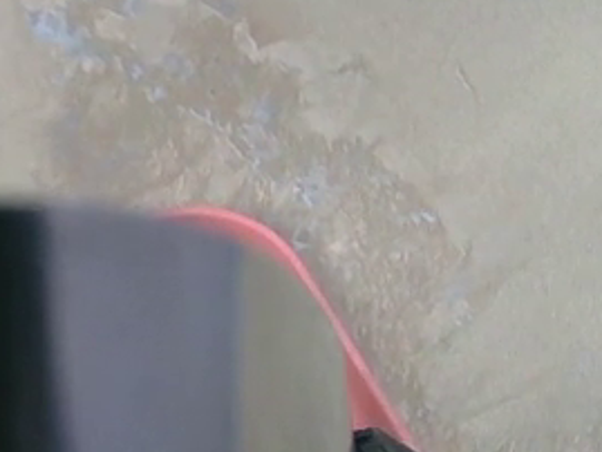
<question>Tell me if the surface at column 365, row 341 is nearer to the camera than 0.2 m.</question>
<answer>No</answer>
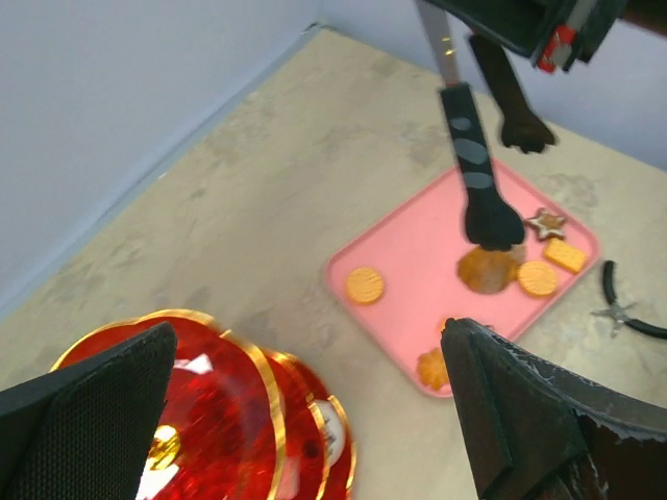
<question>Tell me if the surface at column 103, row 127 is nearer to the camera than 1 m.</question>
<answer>Yes</answer>
